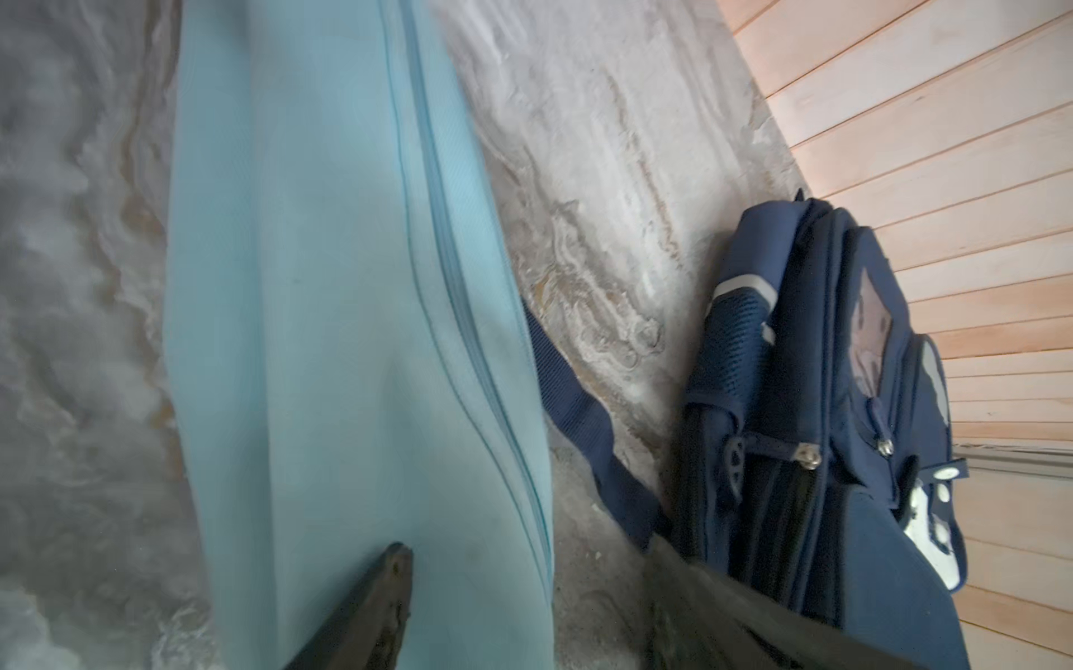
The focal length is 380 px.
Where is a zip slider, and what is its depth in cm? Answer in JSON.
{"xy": [884, 440], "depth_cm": 27.4}
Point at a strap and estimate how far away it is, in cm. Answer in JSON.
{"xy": [575, 410], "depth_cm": 17.8}
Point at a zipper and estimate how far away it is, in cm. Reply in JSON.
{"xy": [456, 285], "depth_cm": 12.2}
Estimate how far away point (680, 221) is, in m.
0.260
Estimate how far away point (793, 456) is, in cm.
20.3
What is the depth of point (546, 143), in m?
0.195
